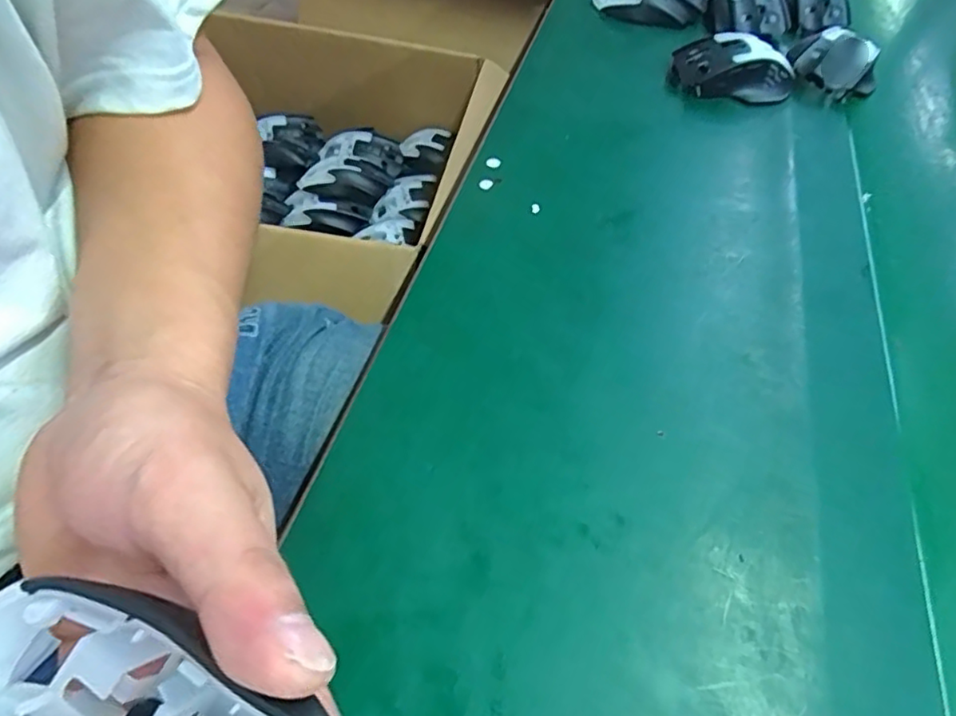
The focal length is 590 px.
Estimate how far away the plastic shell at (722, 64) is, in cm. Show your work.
Edge pixels: (671, 59), (795, 75)
True size ≈ 11.5 cm
Size in the image = √((795 − 671)² + (75 − 59)²) = 125 px
Distance = focal length × true size ÷ size in the image = 590 × 11.5 ÷ 125 = 54.3 cm
